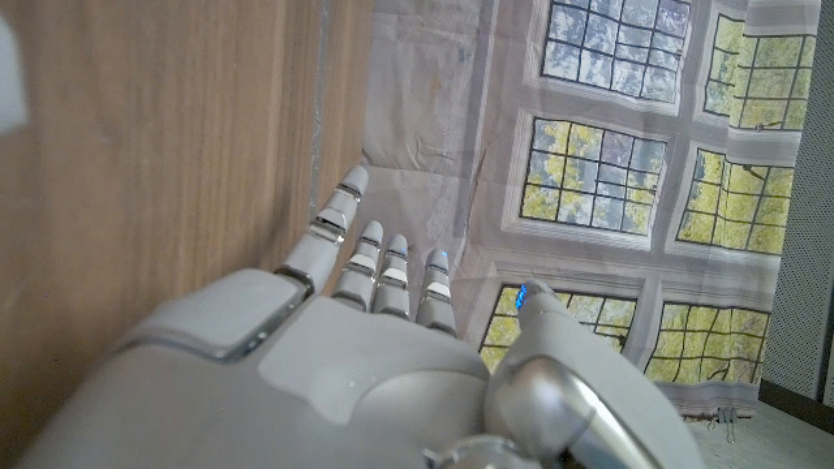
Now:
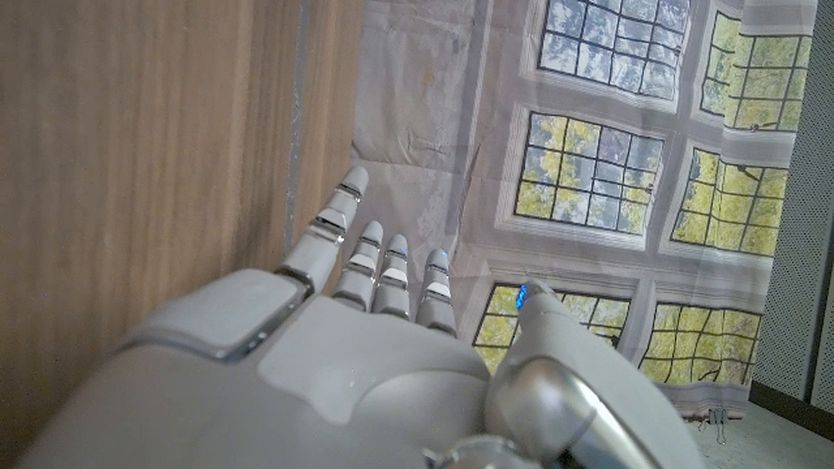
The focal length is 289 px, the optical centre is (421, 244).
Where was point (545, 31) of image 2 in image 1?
[547, 40]
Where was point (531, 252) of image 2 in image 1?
[537, 253]
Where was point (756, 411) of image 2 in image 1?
[766, 409]
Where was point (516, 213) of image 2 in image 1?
[522, 215]
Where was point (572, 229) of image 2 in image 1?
[578, 231]
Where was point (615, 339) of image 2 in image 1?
[622, 338]
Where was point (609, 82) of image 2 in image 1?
[610, 87]
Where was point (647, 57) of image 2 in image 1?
[647, 63]
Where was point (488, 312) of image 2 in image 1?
[496, 312]
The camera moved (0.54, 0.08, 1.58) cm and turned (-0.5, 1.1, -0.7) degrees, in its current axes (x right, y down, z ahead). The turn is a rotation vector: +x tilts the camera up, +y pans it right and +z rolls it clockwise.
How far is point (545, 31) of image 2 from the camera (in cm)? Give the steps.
In image 1: (547, 40)
Lens distortion: small, but non-square pixels can throw off triangulation
Depth by eye ≈ 48.5 cm
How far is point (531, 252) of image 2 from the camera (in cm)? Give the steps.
In image 1: (537, 253)
Lens distortion: small
Corrected for the turn = (537, 253) rotated by (0.5, -1.1, 0.7) degrees = (530, 252)
Parallax in x = 530 − 531 = -1 px, too small to triangulate
Depth by eye ≈ 51.9 cm
